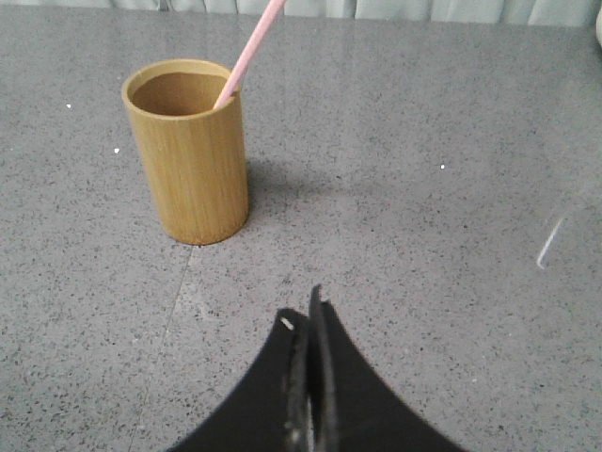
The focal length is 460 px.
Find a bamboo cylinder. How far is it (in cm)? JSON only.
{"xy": [191, 145], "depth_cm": 32.2}
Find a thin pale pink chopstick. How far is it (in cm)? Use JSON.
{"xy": [260, 27], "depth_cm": 28.5}
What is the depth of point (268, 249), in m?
0.397
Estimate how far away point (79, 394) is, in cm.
31.3
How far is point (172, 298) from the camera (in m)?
0.364
